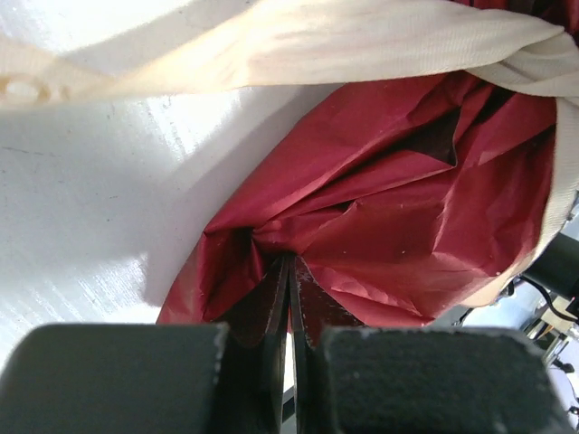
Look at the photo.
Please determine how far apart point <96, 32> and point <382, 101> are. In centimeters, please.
I'd say 9.0 centimeters.
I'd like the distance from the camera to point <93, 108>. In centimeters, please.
The depth is 9.1 centimeters.
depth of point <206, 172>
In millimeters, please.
The depth is 120 millimeters.
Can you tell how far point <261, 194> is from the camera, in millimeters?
I'd estimate 123 millimeters.
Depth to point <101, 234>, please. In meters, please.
Roughly 0.110 meters from the viewpoint.
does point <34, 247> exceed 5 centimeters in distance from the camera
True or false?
True.
